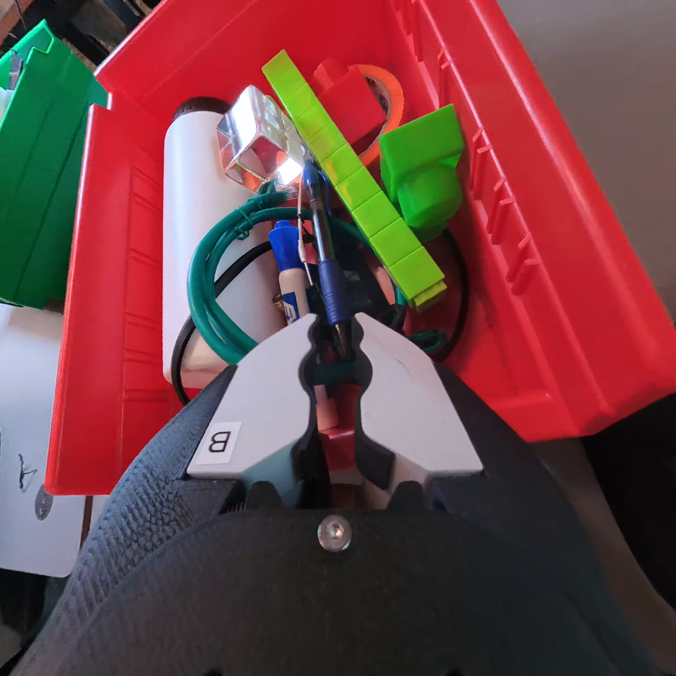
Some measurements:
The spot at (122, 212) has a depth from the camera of 19.0 centimetres.
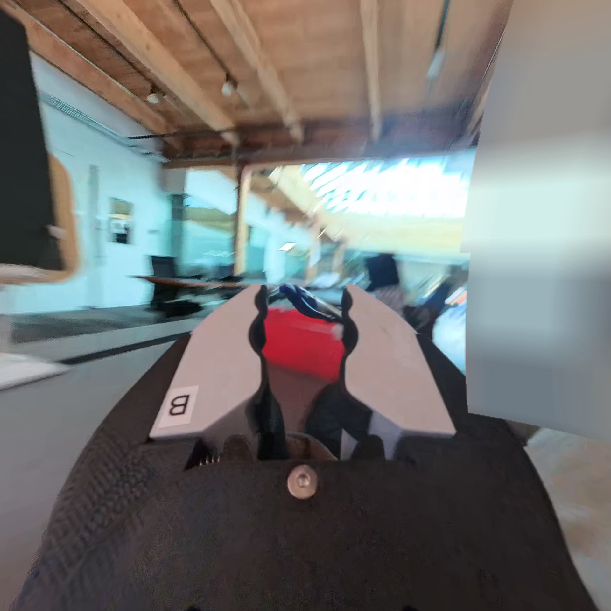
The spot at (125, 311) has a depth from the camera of 447.4 centimetres.
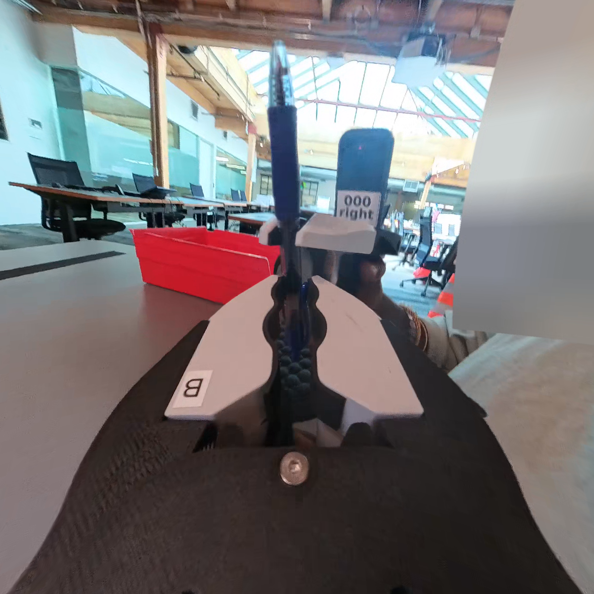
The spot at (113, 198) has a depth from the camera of 199.6 centimetres.
